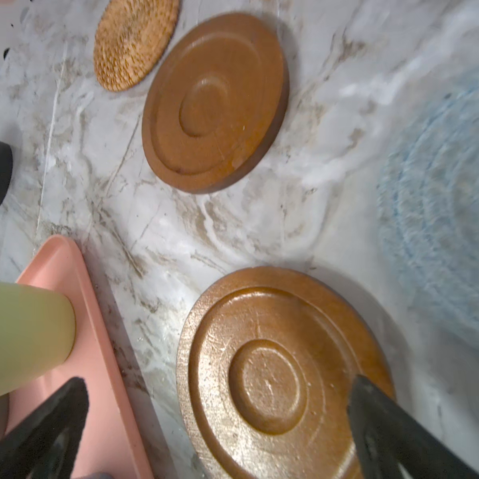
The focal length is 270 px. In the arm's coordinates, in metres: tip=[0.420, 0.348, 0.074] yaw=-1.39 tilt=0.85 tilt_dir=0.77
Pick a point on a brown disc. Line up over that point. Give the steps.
Brown disc: at (278, 345)
Where the gripper would land: (268, 361)
Offset right in the picture ≈ 0.006 m
Offset up in the picture ≈ 0.008 m
Picture right, in the arm's axes = (cos(yaw), sin(yaw)) = (cos(-1.39), sin(-1.39)) = (0.180, -0.984)
Picture up, in the arm's axes = (-sin(yaw), cos(yaw)) = (0.984, 0.180)
Move = offset right × picture right + offset up × picture up = 0.006 × (0.180, -0.984) + 0.008 × (0.984, 0.180) = (0.009, -0.004) m
Target = tip + move = (0.420, 0.348) + (0.009, -0.004) = (0.429, 0.344) m
Distance to move = √(0.009² + (-0.004)²) = 0.010 m
Lined up before moving (within 0.02 m)? 0.010 < 0.02, so yes
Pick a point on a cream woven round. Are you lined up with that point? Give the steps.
Cream woven round: at (137, 25)
Where the gripper would land: (268, 361)
Offset right in the picture ≈ -0.103 m
Offset up in the picture ≈ 0.243 m
Picture right, in the arm's axes = (cos(yaw), sin(yaw)) = (cos(-1.39), sin(-1.39)) = (0.180, -0.984)
Picture up, in the arm's axes = (-sin(yaw), cos(yaw)) = (0.984, 0.180)
Move = offset right × picture right + offset up × picture up = -0.103 × (0.180, -0.984) + 0.243 × (0.984, 0.180) = (0.221, 0.145) m
Target = tip + move = (0.420, 0.348) + (0.221, 0.145) = (0.641, 0.493) m
Distance to move = √(0.221² + 0.145²) = 0.264 m
Lined up (within 0.02 m)? 0.264 ≥ 0.02, so no
